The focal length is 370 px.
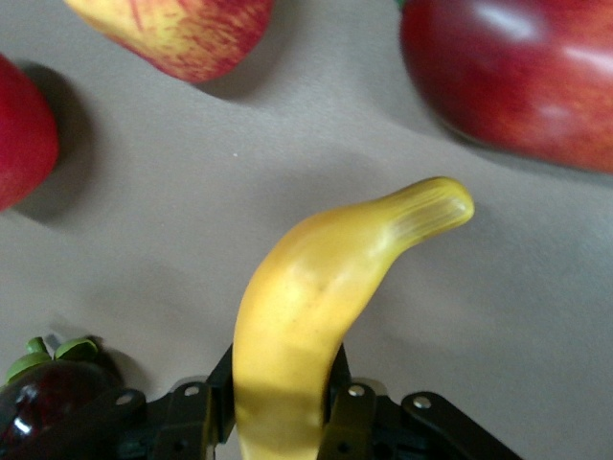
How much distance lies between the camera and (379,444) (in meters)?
0.11

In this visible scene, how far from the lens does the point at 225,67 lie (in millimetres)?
144

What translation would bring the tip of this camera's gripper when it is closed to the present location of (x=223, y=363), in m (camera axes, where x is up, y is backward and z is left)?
(0.014, 0.025, 0.022)

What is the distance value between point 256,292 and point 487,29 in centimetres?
10.4

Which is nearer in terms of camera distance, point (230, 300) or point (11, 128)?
point (11, 128)

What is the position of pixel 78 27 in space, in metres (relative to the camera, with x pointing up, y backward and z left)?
(0.099, -0.177, 0.111)

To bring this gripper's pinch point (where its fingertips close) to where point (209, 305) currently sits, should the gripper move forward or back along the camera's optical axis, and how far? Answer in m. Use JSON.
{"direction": "forward", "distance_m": 0.032}

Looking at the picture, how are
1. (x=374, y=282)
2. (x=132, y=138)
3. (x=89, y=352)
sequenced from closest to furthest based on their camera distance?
1. (x=374, y=282)
2. (x=132, y=138)
3. (x=89, y=352)

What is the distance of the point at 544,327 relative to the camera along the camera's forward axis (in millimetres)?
169

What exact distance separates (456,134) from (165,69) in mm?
119

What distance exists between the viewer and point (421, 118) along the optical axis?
159mm

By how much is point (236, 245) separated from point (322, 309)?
0.08 meters

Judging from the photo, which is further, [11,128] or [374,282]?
[11,128]

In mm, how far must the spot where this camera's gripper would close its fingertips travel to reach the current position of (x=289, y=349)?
55

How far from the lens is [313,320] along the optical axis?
11.6 centimetres

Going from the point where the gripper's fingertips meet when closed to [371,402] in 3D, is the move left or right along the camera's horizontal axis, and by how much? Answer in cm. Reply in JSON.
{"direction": "right", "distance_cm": 2.9}

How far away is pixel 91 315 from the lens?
0.693ft

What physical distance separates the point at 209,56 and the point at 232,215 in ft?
0.25

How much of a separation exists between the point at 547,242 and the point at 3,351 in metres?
0.31

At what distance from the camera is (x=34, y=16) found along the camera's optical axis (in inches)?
7.06

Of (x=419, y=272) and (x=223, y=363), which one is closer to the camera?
(x=223, y=363)

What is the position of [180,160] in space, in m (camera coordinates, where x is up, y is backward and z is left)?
(0.036, -0.182, 0.063)

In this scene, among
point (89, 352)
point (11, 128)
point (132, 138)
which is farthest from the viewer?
point (89, 352)

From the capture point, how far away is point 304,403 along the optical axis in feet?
0.39

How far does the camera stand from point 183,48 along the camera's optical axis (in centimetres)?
11.9

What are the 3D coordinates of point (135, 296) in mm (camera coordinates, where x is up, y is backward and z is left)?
(-34, -203, 96)

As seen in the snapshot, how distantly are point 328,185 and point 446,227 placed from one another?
0.07m
